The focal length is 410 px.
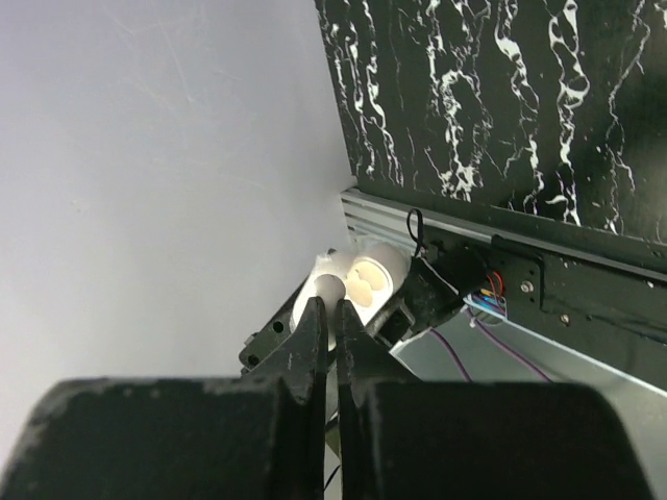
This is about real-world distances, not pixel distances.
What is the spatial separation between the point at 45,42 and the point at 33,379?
0.456 meters

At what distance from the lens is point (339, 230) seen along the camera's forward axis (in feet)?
2.651

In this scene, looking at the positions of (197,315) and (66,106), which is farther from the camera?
(197,315)

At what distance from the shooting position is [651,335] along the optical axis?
1.306 ft

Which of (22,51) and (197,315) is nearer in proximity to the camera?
(22,51)

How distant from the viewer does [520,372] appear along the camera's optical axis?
574 millimetres

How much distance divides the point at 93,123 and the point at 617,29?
1.898 ft

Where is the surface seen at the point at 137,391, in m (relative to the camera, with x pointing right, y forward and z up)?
(-0.017, 0.034, -0.011)

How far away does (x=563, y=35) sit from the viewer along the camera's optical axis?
34.7cm

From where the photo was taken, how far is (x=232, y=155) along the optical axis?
0.644 meters

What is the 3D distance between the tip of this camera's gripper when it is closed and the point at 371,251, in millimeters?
46

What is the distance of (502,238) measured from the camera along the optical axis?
503mm

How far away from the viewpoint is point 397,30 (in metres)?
0.493

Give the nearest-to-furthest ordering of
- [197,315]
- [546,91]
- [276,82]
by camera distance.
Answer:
[546,91] < [276,82] < [197,315]

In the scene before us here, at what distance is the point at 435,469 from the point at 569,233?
18.46 inches

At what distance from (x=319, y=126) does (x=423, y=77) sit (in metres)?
0.255

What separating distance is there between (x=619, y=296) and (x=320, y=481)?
1.463ft

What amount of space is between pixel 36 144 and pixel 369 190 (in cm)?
48.1

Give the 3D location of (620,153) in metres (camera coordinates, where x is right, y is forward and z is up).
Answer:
(0.247, 0.352, 0.088)

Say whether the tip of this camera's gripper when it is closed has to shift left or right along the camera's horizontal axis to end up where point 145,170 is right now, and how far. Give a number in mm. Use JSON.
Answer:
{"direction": "left", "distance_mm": 273}

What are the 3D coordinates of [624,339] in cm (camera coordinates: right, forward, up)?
(30.0, 42.2, -8.8)

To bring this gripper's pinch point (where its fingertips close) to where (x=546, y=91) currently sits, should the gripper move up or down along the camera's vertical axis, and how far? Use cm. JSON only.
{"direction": "up", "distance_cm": 17.2}

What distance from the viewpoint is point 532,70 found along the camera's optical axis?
1.251 feet

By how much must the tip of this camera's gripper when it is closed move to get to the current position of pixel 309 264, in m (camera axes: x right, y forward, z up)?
(-0.053, 0.641, 0.001)

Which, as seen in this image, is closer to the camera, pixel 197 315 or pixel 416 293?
pixel 416 293

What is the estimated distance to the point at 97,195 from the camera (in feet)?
1.828

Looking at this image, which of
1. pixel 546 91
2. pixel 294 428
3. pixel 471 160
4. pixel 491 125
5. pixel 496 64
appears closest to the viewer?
pixel 294 428
